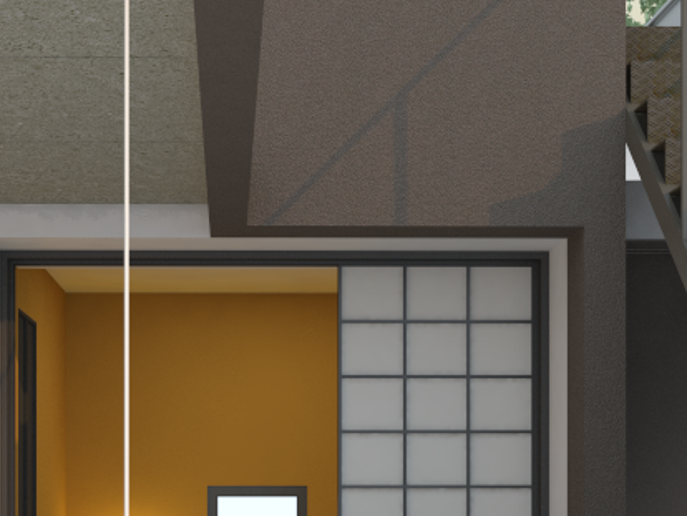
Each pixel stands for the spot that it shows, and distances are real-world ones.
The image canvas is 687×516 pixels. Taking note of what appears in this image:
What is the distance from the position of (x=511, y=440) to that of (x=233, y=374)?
3040 mm

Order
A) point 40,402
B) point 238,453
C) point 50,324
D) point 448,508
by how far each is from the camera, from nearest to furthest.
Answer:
point 448,508 → point 40,402 → point 50,324 → point 238,453

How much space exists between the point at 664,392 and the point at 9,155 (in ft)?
10.1

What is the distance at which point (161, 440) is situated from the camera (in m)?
9.47

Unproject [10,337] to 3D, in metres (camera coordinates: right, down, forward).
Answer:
(-1.56, 0.37, 6.80)

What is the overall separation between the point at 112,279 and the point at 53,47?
4897mm

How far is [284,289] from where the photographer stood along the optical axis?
9513 mm

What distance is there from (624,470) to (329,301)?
379cm

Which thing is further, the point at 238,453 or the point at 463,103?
the point at 238,453

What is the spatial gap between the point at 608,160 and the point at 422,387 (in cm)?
137

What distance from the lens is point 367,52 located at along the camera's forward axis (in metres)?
6.35

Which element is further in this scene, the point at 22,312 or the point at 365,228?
the point at 22,312

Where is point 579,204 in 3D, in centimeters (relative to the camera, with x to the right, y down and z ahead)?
(99, -21, 633)

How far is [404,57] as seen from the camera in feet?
20.9

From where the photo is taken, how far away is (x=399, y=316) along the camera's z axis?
699 centimetres

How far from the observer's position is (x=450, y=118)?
6338 millimetres

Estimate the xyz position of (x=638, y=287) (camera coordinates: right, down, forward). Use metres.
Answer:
(1.32, 0.14, 6.73)

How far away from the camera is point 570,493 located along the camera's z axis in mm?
6405

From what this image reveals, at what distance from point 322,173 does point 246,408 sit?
11.8 ft

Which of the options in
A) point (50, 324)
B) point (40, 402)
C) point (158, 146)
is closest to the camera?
point (158, 146)

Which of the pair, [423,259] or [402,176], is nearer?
[402,176]

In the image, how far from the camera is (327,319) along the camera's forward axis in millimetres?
9679

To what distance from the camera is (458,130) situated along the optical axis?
20.8ft
